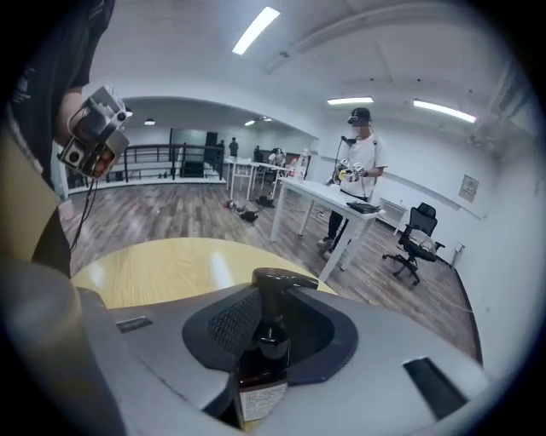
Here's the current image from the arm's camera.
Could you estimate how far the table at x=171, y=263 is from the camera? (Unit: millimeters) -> about 236 millimeters
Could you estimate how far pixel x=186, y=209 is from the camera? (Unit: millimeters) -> about 1996 millimeters
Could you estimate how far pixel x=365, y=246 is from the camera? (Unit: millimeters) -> about 1986 millimeters
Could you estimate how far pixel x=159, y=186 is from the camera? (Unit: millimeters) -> about 2769 millimeters
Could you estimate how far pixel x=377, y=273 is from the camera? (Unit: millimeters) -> about 1369 millimeters
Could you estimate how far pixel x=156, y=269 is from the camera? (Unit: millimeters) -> about 209 millimeters
